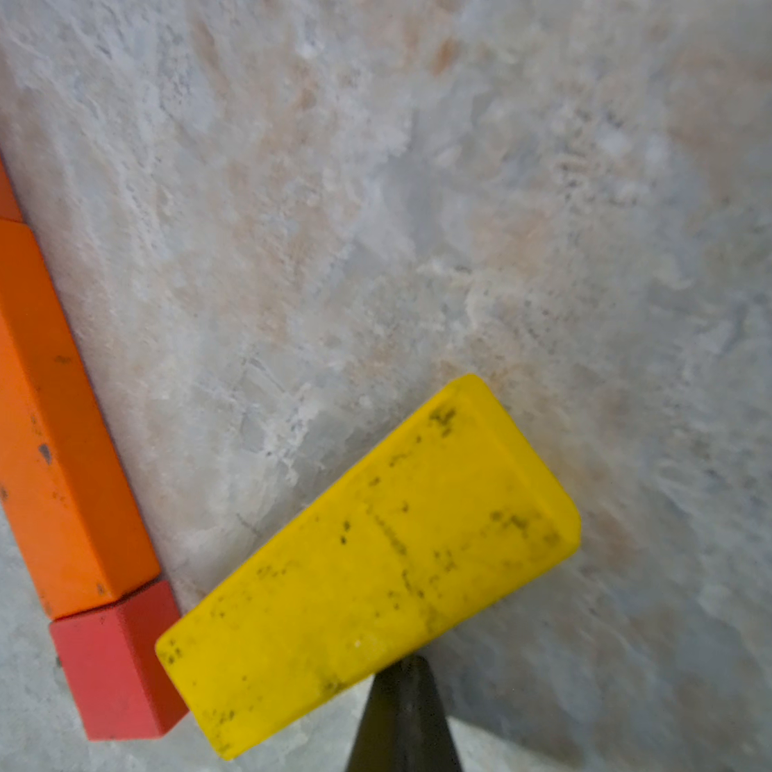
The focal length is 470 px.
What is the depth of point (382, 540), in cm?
7.9
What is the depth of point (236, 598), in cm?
9.3
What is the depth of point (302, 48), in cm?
8.6
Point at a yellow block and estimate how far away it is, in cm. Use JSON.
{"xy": [370, 569], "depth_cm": 8.0}
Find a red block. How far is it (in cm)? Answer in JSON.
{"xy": [119, 663], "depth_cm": 11.0}
